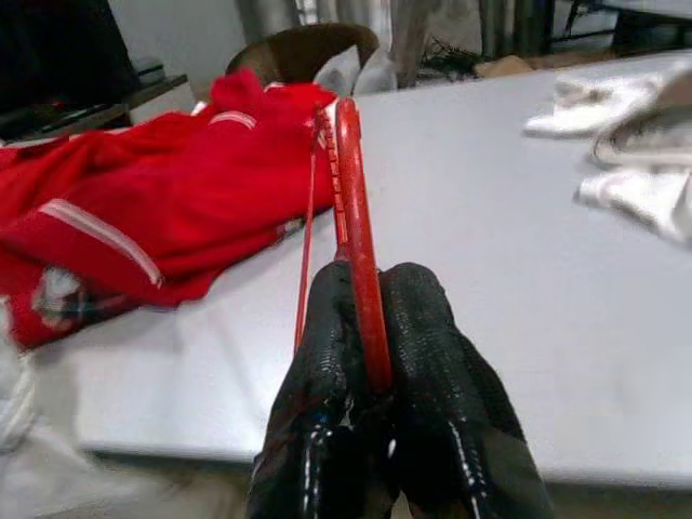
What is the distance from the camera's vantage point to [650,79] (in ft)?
1.700

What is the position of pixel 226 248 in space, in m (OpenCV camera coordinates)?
(-0.088, -0.003, 0.317)

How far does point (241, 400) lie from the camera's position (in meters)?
0.217

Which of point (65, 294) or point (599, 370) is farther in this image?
point (65, 294)

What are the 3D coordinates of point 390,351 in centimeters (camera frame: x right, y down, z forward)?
(0.6, 1.5, 6.5)

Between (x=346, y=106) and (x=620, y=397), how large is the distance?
18.6 centimetres

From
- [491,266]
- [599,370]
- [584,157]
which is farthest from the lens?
[584,157]

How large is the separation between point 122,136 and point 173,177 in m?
0.208

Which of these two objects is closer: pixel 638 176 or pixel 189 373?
pixel 189 373

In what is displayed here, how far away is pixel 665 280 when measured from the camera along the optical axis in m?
0.242

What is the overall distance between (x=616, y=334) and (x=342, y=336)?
0.203m

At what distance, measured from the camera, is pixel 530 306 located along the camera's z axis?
0.785ft

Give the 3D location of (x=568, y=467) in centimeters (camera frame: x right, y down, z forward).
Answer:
(8.5, 8.3, 16.8)

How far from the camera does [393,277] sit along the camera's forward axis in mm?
79

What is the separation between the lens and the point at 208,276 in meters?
0.306

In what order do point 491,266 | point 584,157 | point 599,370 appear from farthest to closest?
point 584,157, point 491,266, point 599,370

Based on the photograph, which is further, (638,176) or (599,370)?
(638,176)

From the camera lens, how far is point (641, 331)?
0.214 meters

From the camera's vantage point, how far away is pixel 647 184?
1.076 feet

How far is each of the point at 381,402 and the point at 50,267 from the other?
11.97 inches

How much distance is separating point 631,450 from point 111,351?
266mm

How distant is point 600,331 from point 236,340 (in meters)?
0.194

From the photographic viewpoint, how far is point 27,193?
368 mm
